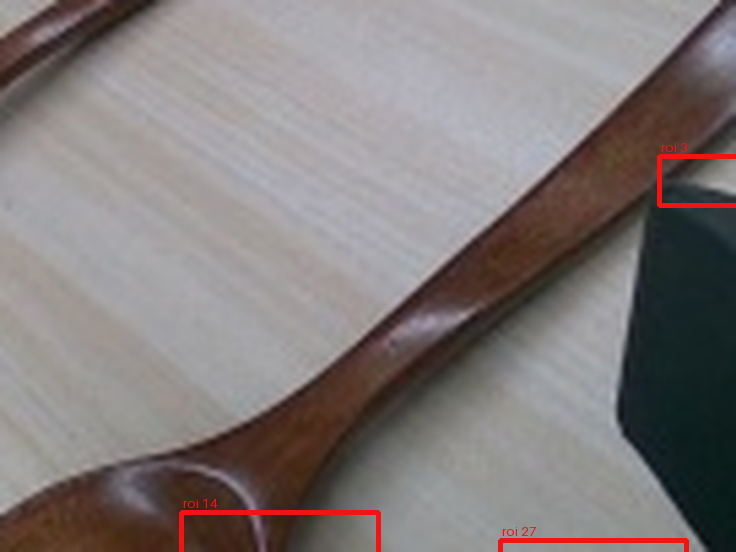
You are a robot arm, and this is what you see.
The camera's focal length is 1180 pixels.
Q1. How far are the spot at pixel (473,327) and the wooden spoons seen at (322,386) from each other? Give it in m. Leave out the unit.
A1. 0.023

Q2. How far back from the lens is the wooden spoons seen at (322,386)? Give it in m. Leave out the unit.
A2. 0.161

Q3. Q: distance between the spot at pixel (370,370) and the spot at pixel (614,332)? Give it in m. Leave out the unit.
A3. 0.035

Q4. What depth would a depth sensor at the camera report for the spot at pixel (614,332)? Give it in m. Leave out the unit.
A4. 0.173

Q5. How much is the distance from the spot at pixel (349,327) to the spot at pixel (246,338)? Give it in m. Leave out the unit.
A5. 0.016

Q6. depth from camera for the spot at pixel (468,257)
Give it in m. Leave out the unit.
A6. 0.173

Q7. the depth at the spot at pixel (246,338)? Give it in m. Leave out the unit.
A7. 0.179

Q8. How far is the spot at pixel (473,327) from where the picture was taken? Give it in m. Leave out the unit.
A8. 0.169

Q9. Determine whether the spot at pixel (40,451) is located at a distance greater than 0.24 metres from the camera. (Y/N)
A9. N

